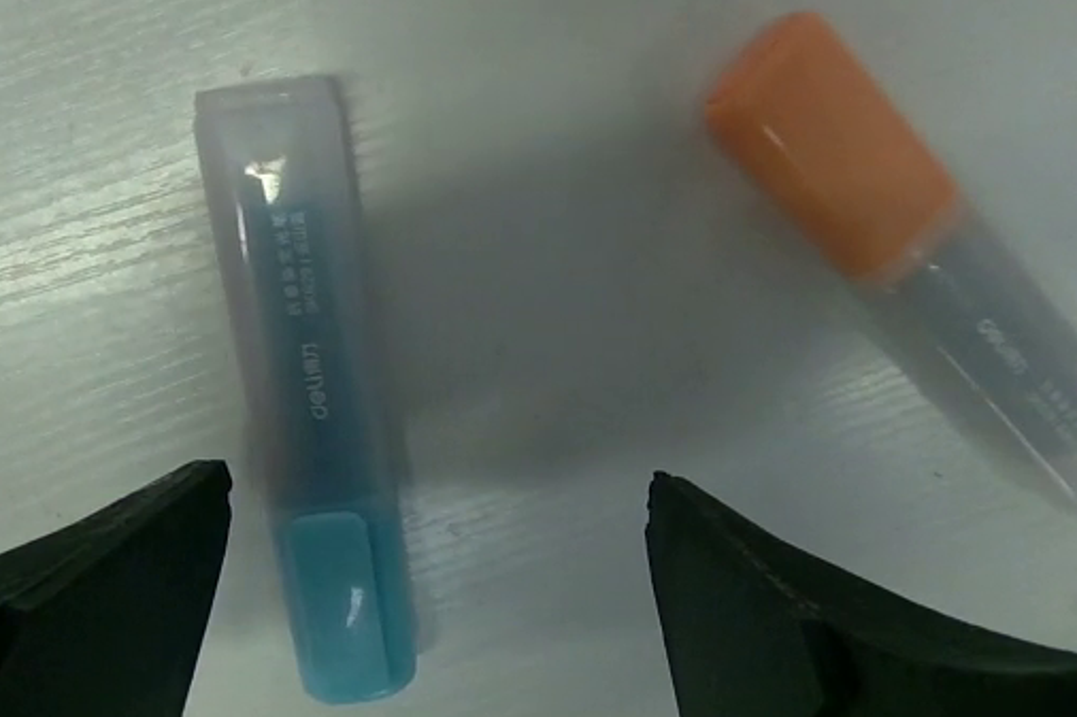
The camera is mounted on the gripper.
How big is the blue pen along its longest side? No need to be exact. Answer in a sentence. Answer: The estimated length of the blue pen is 11 cm.
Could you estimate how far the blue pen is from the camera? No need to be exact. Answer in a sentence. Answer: The distance between the lens and the blue pen is 14 cm.
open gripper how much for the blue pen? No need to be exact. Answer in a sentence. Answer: The blue pen measures 2 cm across.
